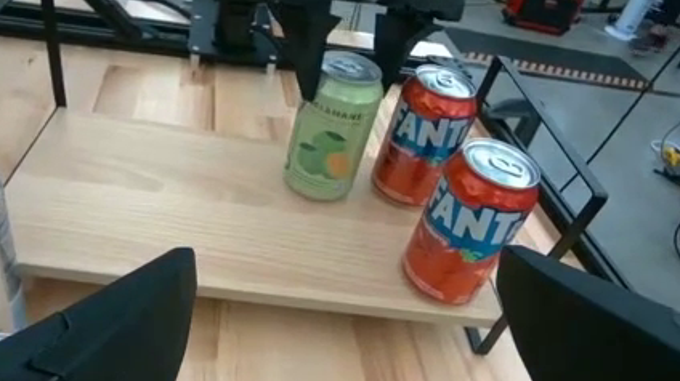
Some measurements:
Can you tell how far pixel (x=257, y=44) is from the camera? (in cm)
72.6 cm
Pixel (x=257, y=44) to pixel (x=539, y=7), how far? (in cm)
345.2 cm
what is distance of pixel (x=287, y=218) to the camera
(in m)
0.444 m
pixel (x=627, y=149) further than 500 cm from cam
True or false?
false
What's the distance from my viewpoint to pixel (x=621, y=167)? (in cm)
253.5 cm
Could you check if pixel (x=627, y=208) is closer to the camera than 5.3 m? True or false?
true
